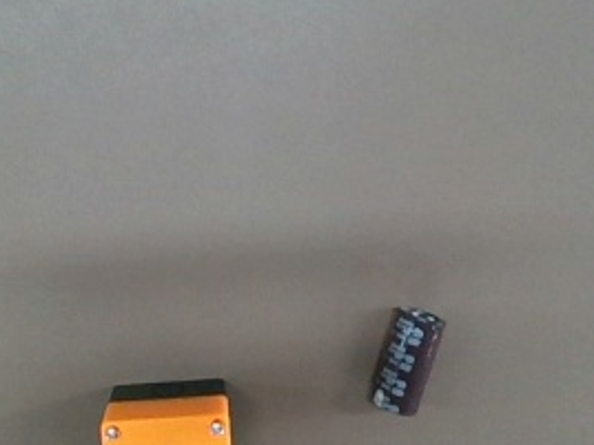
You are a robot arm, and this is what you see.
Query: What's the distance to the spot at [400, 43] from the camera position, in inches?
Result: 20.3
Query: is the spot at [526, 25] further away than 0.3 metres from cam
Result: yep
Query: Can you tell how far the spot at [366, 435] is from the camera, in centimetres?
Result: 55.3
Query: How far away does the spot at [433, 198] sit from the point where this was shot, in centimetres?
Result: 53.4
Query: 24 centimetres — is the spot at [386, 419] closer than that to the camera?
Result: nope
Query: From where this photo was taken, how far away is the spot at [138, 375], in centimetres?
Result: 53.1
